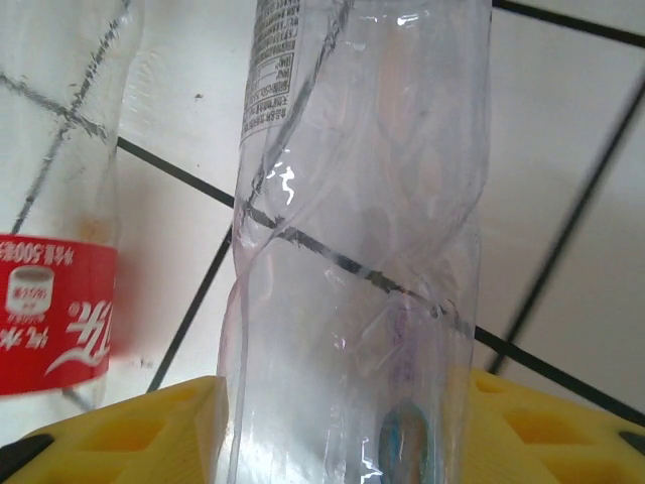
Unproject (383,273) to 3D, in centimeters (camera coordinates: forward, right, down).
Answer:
(11.6, 1.8, 0.8)

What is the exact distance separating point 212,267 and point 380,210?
0.068 metres

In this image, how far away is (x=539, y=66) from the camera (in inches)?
4.92

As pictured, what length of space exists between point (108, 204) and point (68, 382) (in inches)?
2.98

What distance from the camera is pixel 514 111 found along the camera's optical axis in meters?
0.126

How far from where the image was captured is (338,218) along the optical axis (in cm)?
12.4

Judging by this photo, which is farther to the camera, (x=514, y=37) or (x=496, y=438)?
(x=514, y=37)

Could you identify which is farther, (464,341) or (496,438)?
(464,341)

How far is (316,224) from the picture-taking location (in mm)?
124

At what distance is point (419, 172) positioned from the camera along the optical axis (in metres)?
0.124

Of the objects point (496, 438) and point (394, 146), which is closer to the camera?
point (496, 438)

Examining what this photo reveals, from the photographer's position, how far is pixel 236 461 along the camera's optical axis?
3.53 inches

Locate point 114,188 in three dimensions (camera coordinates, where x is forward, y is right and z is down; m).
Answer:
(0.166, -0.087, -0.024)

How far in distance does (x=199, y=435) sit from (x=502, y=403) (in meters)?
0.056

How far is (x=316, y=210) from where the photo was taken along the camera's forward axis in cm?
12.6

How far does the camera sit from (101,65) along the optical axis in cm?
17.5

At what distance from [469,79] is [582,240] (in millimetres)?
61

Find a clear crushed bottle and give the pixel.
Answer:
(354, 232)
